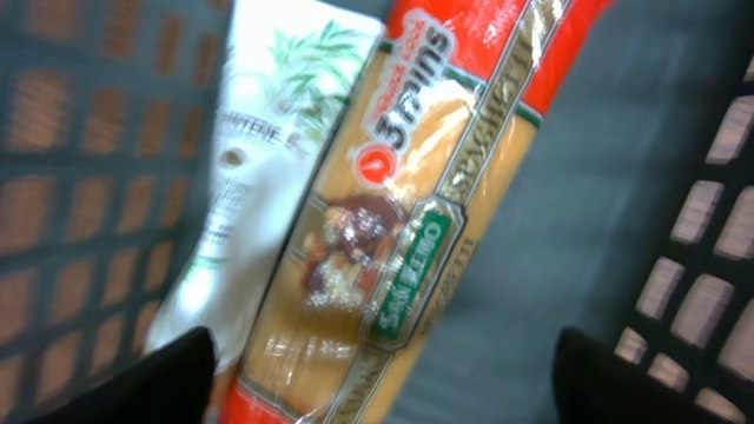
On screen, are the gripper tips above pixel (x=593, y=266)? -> No.
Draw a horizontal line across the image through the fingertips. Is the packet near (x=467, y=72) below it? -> No.
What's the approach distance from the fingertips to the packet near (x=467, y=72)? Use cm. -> Approx. 10.0 cm.
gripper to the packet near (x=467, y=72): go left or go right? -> Right for the packet near (x=467, y=72).
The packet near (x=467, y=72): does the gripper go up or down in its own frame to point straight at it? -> You'd move up.
